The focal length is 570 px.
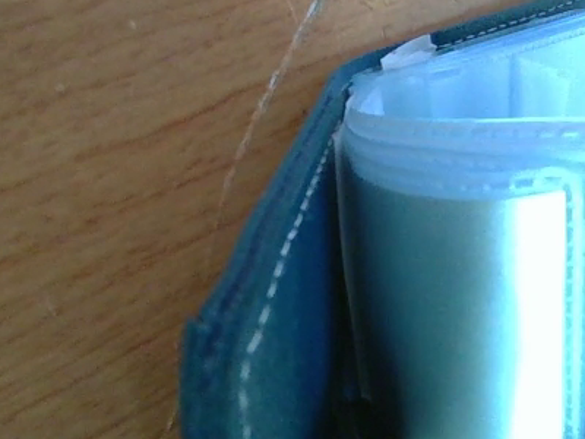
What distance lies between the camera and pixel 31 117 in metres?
0.08

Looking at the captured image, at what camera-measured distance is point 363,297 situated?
88 mm

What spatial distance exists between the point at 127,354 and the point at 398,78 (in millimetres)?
65

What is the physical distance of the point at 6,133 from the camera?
77mm

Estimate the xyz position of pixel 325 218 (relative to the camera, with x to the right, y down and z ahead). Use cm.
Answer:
(0.5, 0.0, 8.8)

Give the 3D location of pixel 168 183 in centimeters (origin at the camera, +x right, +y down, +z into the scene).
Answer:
(-1.9, -0.6, 9.0)

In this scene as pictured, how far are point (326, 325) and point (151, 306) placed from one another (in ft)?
0.09

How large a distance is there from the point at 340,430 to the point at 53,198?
54 mm

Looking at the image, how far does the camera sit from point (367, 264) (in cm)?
8.5

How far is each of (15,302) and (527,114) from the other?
3.83 inches

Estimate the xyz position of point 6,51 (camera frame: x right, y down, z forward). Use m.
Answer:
(-0.038, -0.022, 0.075)

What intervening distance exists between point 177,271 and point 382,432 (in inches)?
1.59

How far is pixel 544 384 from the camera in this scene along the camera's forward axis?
0.257 feet

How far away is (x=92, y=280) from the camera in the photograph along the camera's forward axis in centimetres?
8.6

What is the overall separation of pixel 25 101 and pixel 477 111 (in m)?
0.08

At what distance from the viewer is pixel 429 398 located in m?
0.08

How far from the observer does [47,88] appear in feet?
0.26

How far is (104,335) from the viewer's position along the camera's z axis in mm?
89
